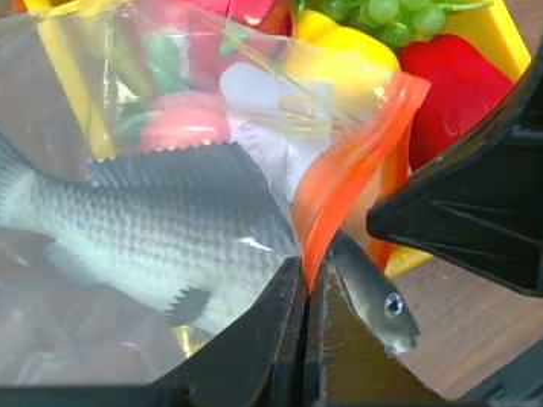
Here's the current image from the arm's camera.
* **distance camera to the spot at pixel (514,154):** 8 inches
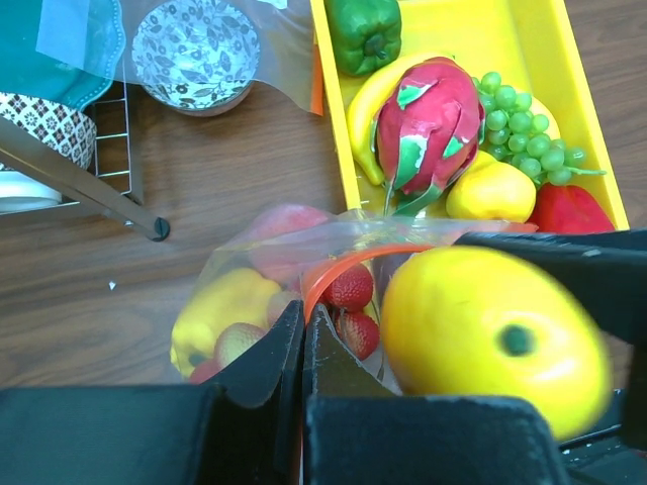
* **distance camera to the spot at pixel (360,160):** 15 inches
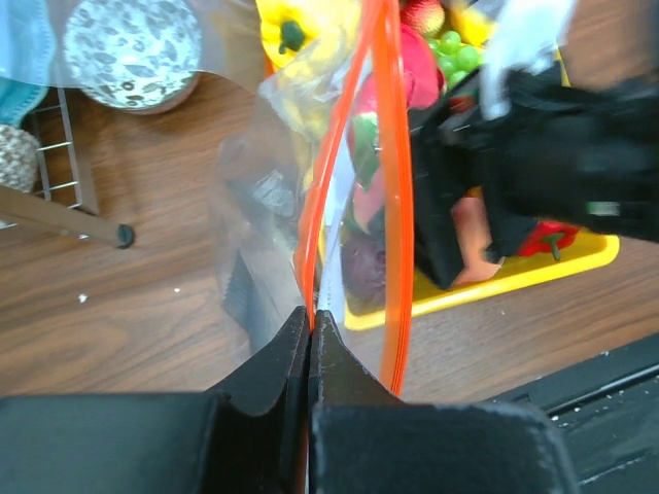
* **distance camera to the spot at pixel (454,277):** 9 inches
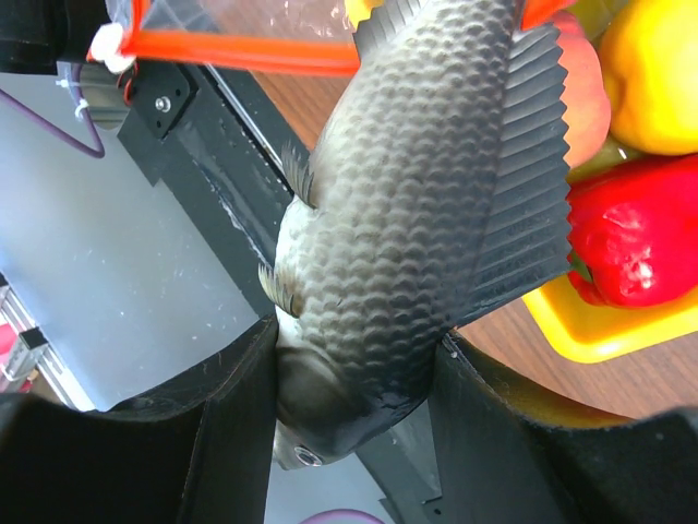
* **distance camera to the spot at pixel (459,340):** 4 inches
